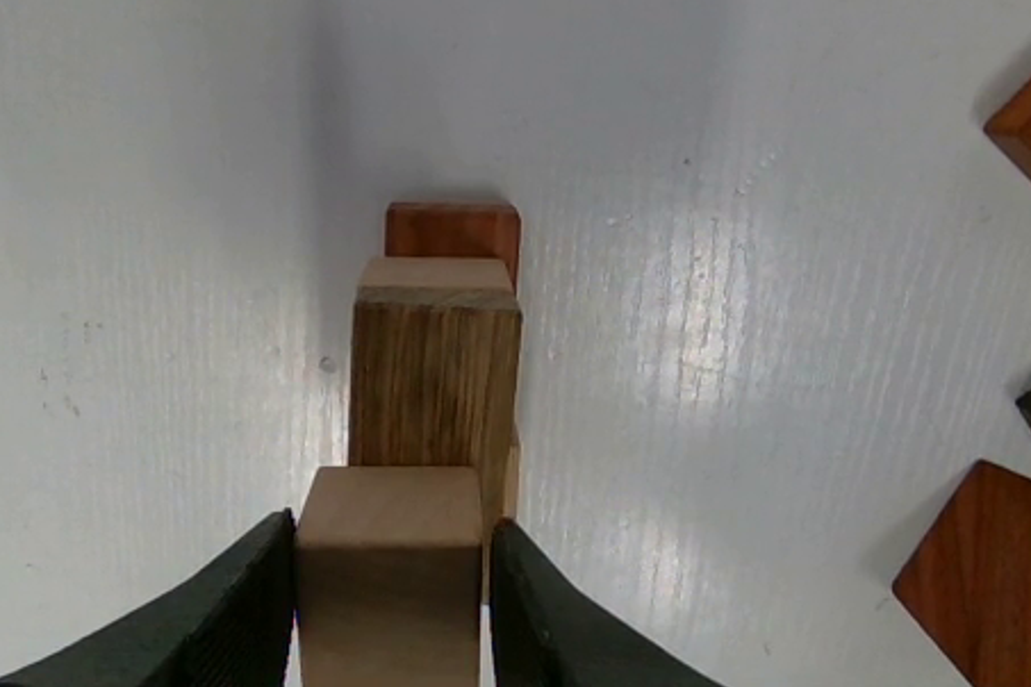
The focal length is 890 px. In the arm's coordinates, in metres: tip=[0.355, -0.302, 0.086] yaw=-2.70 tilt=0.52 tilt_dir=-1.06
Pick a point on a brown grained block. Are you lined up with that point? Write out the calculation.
Brown grained block: pixel (986, 583)
Spot straight below the gripper: (389, 529)
Gap right in the picture: about 0.139 m
Gap up in the picture: about -0.040 m
Picture right, in the arm's axes = (cos(yaw), sin(yaw)) = (cos(-2.70), sin(-2.70)) = (-0.904, -0.427)
Picture up, in the arm's axes = (-sin(yaw), cos(yaw)) = (0.427, -0.904)
Move = gap right * picture right + gap up * picture up = 0.139 * (-0.904, -0.427) + (-0.040) * (0.427, -0.904) = (-0.143, -0.023) m
New position = tip + move = (0.355, -0.302) + (-0.143, -0.023) = (0.212, -0.325) m
Distance to move = sqrt((-0.143)^2 + (-0.023)^2) = 0.145 m
Lined up (within 0.02 m)? 0.145 >= 0.02, so no
